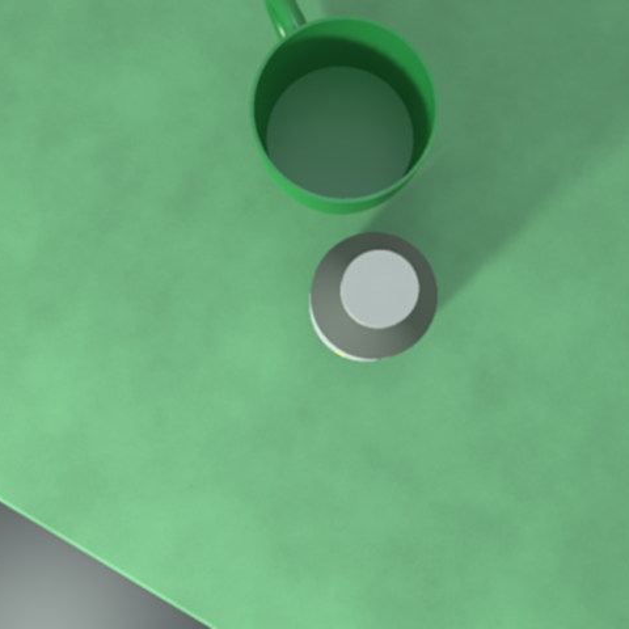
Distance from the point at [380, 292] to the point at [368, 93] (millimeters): 155 millimeters
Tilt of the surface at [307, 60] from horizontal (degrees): 85 degrees
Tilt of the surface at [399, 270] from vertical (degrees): 90 degrees
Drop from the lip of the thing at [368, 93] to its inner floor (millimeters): 62 millimeters
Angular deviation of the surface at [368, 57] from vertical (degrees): 5 degrees
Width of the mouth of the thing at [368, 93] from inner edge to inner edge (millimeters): 80 millimeters
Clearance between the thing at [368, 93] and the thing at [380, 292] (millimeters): 15 millimeters
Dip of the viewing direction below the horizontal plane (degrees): 87 degrees
